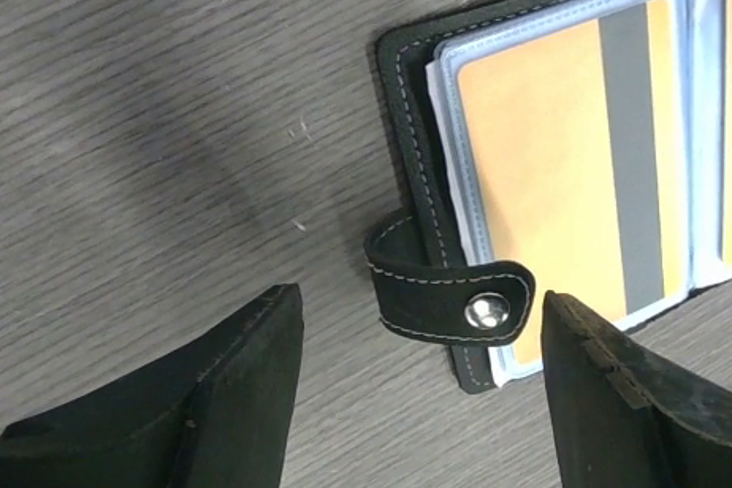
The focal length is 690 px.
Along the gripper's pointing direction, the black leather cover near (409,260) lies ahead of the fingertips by 0.015 metres.
